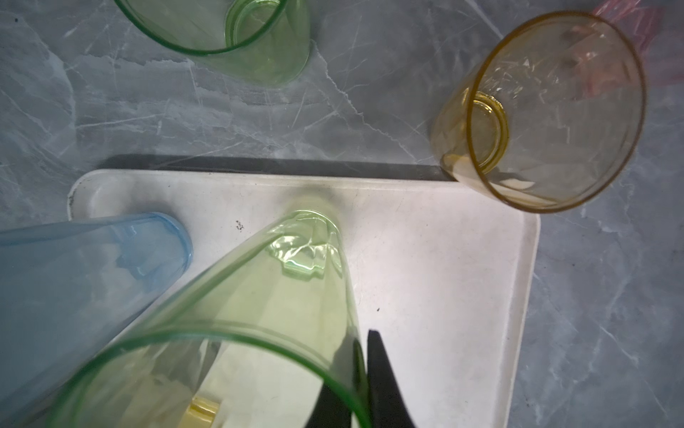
[request] Does the gap between the lens and the spot at [102, 194] exceed 0.09 m? Reply YES or NO.
[reply] YES
[request] From this vantage point, how far off is the spot at [403, 59] (metres)?
[reply] 0.188 m
[request] Taking the spot at [635, 65] as the closer one, how much farther is the spot at [375, 141] (metres)?
[reply] 0.092 m
[request] Depth of the spot at [366, 333] from the viewer (metres)?
[reply] 0.224 m
[request] How far is it from the spot at [635, 65] over to the spot at [375, 141] (metres)?
[reply] 0.143 m
[request] quick q: the spot at [626, 204] under 0.4 m from the cam? Reply YES or NO.
[reply] YES
